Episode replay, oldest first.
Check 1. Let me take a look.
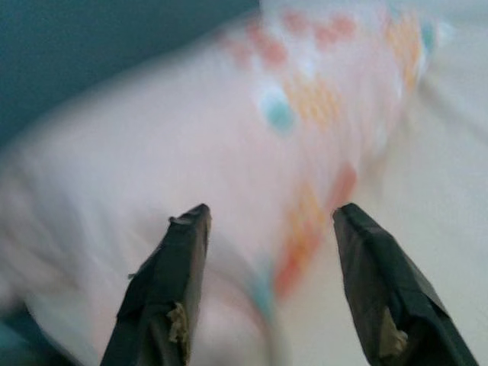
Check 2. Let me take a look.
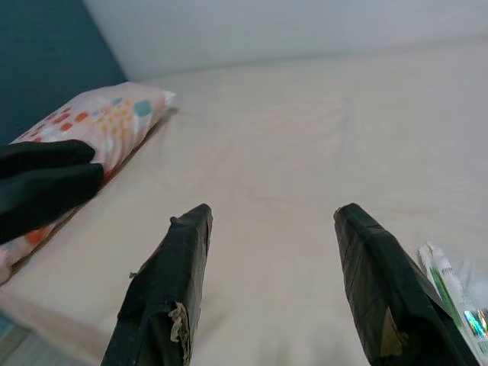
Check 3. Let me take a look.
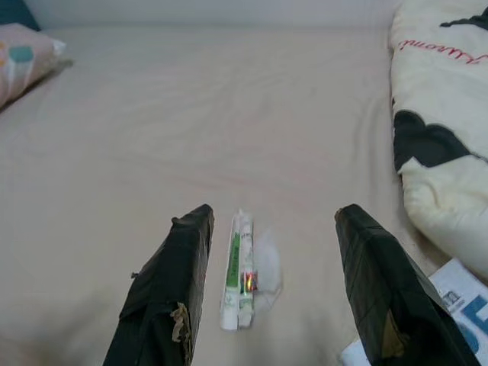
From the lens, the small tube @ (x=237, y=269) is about 349 mm away.
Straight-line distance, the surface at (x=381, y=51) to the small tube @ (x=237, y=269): 603 mm.
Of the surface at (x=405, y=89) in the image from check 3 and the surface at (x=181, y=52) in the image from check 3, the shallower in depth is the surface at (x=405, y=89) in the image from check 3.
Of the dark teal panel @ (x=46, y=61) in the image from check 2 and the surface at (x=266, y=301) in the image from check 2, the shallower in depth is the surface at (x=266, y=301) in the image from check 2.
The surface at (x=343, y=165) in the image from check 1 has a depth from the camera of 254 mm.
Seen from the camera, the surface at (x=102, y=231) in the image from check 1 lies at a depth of 192 mm.
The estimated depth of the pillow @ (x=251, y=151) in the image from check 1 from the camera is 217 mm.
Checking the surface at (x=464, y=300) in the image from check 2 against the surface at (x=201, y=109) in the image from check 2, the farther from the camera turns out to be the surface at (x=201, y=109) in the image from check 2.
